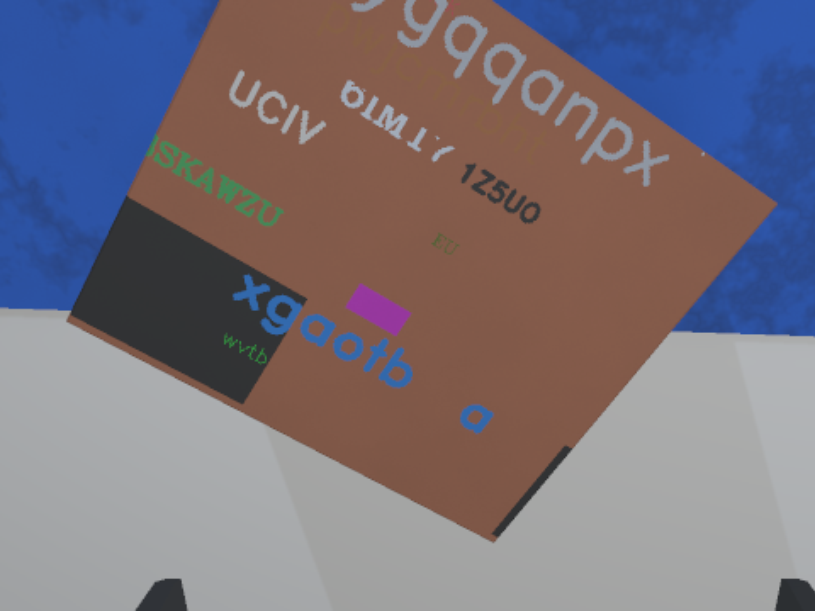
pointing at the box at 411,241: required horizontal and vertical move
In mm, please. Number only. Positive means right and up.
-18, 11
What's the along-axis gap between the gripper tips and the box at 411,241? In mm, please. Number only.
116
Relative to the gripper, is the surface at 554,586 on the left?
no
